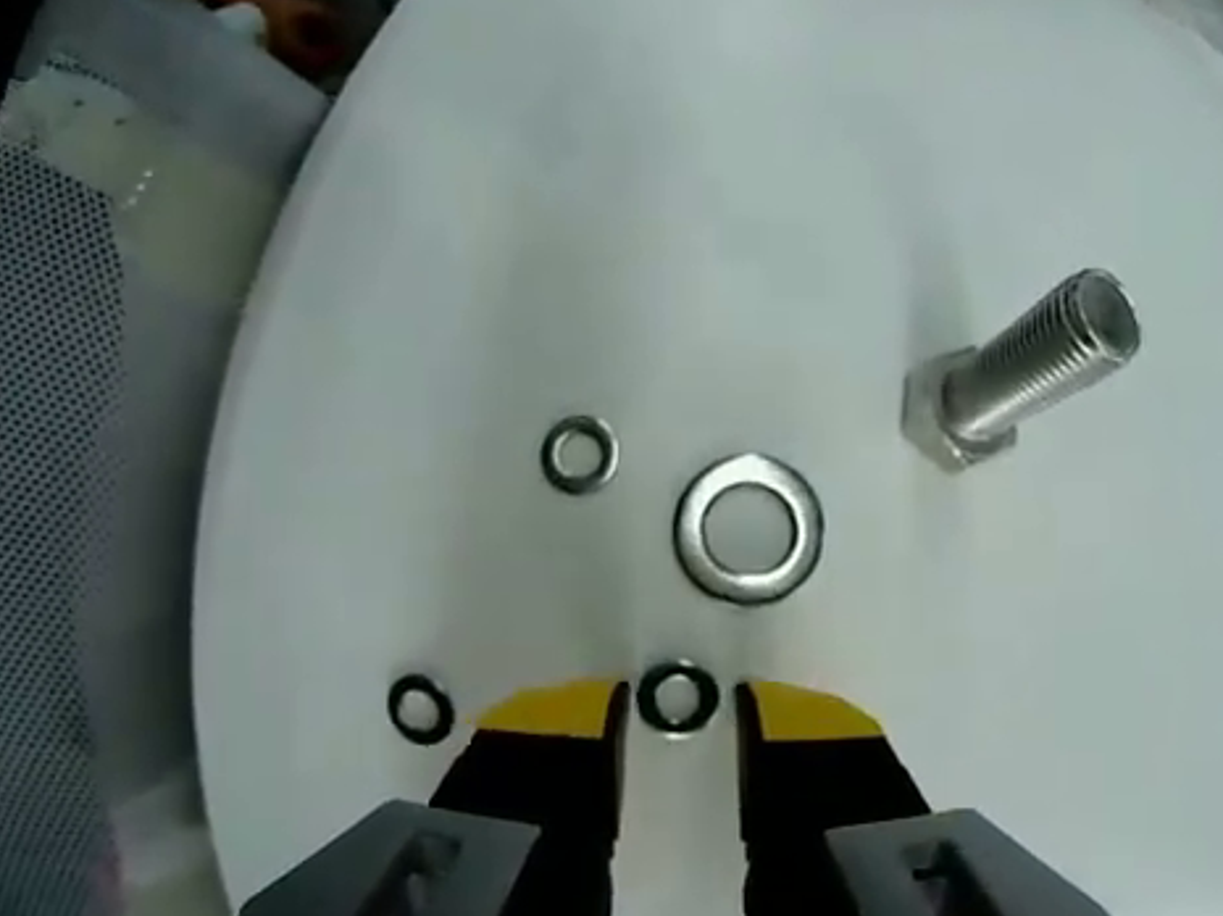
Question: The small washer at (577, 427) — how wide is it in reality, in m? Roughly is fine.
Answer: Somewhere near 0.02 m.

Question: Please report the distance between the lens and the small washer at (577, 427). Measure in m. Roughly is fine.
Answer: Approximately 0.14 m.

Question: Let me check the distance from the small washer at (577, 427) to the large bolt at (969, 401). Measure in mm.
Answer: That's roughly 95 mm.

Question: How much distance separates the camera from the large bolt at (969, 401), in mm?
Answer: It's roughly 114 mm from the lens.

